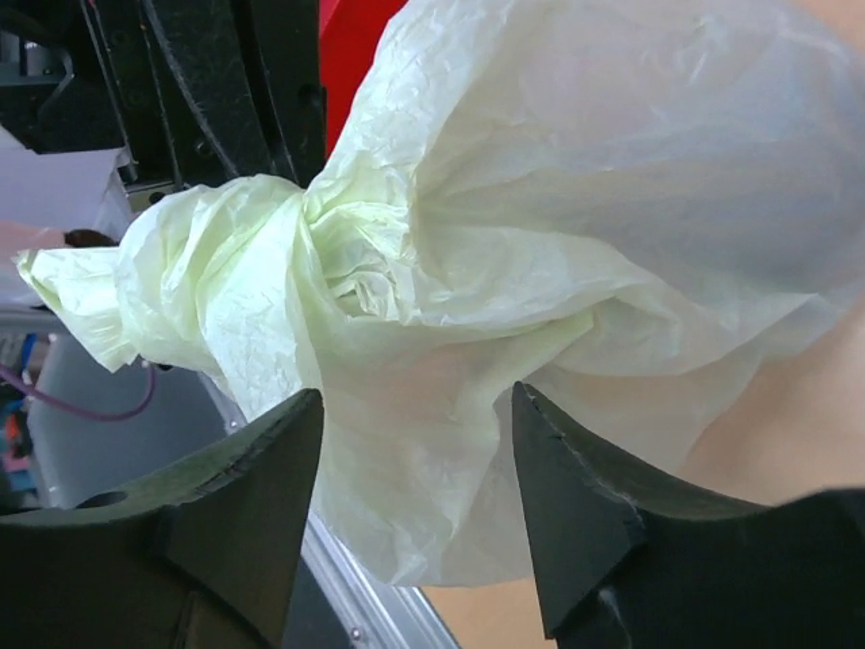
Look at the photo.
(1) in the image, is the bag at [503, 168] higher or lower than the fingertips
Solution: higher
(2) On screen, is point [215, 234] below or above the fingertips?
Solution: above
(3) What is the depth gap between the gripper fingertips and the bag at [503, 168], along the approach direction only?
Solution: ~1.6 in
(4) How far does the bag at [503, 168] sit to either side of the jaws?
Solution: right 0.9 in
